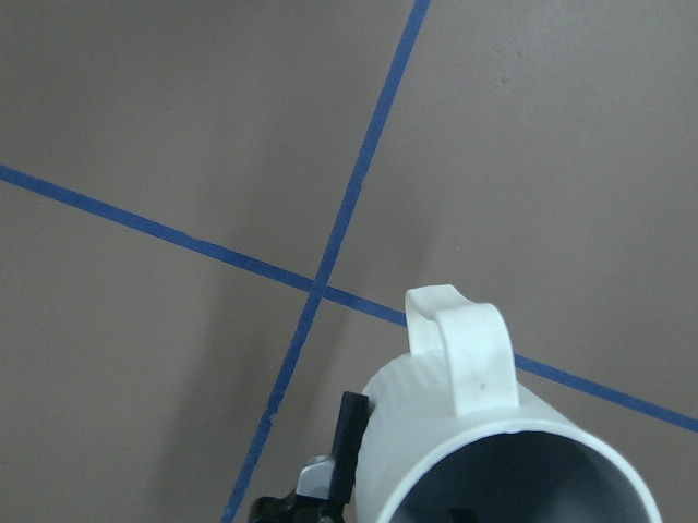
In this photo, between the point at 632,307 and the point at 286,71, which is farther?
the point at 632,307

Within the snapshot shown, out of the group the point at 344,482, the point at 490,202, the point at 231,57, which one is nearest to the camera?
the point at 344,482

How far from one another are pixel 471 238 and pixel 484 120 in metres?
0.084

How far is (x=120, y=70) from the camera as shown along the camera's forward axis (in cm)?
33.9

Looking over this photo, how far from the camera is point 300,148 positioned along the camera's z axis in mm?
354

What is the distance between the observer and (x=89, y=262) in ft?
1.158

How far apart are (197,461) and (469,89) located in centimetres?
33.4

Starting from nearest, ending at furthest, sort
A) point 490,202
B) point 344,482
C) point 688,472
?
point 344,482 < point 490,202 < point 688,472

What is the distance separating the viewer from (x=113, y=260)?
354mm

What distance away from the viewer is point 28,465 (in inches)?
14.47

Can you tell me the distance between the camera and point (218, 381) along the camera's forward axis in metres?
0.370

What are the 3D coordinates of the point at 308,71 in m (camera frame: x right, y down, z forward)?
(-0.028, -0.132, 0.348)

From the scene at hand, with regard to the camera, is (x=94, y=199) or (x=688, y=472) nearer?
(x=94, y=199)

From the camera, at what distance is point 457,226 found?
14.50 inches

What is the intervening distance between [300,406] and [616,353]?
0.803ft

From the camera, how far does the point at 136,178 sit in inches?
13.71

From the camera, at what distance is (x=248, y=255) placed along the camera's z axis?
1.182 feet

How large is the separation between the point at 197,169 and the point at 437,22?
7.65 inches

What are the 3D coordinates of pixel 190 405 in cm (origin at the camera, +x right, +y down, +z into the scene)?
(-11.6, 10.3, 37.1)

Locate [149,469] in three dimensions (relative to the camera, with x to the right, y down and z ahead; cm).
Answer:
(-14.7, 15.1, 37.4)

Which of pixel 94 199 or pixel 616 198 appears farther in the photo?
pixel 616 198

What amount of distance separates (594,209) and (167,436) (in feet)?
1.168

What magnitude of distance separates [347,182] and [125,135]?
15.4 centimetres
